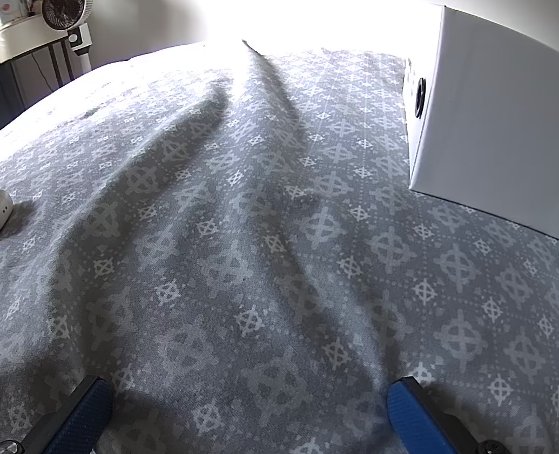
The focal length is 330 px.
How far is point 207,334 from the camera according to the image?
0.109 meters

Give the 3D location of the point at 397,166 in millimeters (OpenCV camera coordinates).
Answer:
(72, -39, 195)

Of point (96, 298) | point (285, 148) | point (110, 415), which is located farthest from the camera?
point (285, 148)

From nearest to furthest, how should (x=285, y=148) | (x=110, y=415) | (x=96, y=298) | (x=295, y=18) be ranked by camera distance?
(x=110, y=415), (x=96, y=298), (x=285, y=148), (x=295, y=18)

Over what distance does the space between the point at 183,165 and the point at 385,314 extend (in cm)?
13.8

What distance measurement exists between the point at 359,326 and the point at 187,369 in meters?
0.061

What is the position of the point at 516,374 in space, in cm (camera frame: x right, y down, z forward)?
(9.1, 4.9, 9.3)

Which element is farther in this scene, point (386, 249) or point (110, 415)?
point (386, 249)

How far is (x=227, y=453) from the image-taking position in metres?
0.080

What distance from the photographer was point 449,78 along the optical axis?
134 millimetres

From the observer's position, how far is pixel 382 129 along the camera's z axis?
233mm

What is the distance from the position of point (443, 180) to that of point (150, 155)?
16.7 cm

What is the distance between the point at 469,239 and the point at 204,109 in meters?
0.203

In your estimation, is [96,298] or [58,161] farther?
[58,161]

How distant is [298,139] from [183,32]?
1151 millimetres

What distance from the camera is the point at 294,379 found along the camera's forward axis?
9.7cm

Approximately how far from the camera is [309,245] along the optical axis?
141 mm

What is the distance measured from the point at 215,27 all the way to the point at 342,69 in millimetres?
914

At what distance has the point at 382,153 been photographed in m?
0.206

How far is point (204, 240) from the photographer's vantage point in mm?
143

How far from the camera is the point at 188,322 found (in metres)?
0.112

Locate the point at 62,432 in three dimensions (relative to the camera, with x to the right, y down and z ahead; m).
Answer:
(-0.053, 0.049, 0.058)
